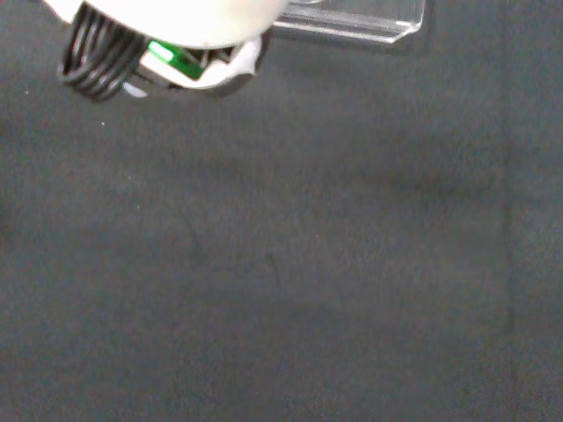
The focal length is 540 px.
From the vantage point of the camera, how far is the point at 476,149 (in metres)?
0.234

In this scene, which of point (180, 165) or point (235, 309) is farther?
point (180, 165)

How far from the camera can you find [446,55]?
264 millimetres

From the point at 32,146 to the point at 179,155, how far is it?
0.063 metres

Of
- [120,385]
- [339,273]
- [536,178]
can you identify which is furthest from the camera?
[536,178]

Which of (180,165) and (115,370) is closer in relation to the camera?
(115,370)

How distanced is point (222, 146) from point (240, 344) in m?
0.089

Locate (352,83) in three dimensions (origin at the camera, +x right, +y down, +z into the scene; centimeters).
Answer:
(3.2, -6.1, 25.4)

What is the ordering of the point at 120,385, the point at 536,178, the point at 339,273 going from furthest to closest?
1. the point at 536,178
2. the point at 339,273
3. the point at 120,385

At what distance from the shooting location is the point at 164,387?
0.597 ft

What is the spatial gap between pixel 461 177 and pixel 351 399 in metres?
0.104

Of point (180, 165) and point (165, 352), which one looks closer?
point (165, 352)

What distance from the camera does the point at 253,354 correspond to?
188mm

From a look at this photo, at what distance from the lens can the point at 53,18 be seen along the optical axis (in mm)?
276

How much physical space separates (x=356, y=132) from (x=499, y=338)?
0.339 ft

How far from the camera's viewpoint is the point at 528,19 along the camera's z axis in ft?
0.910

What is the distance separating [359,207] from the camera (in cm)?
21.9

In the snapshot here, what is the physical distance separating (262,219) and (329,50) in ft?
0.332

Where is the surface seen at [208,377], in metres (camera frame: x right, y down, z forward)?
(-0.026, 0.057, 0.184)

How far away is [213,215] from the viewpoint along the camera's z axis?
0.217 meters

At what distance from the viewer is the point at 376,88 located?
0.831ft

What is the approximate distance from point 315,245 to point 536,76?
0.460 ft

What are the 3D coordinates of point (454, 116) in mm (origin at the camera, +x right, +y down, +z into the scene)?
(77, -43, 244)
